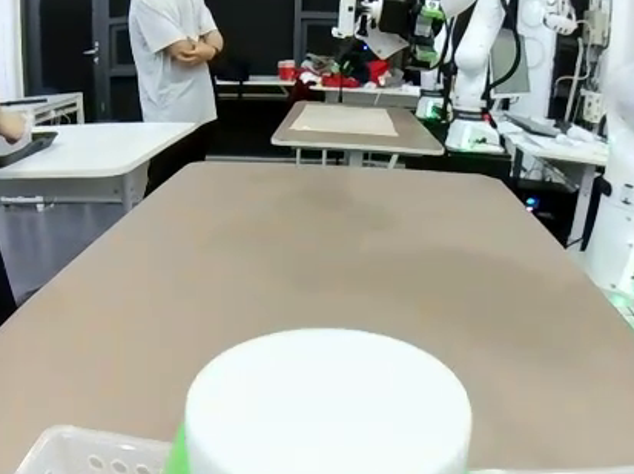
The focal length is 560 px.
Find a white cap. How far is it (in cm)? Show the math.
Location: (327, 436)
Edge pixels: (188, 442), (468, 442)
Size in pixels = 468 − 188 = 280 px
True size ≈ 4.9 cm
Distance from the camera = focal length × true size / size in pixels = 560 × 4.9 / 280 = 9.8 cm
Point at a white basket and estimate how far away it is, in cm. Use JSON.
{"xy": [75, 470], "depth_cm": 22.2}
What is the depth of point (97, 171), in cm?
101.6
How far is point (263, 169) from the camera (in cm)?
99.2
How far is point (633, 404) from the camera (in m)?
0.376
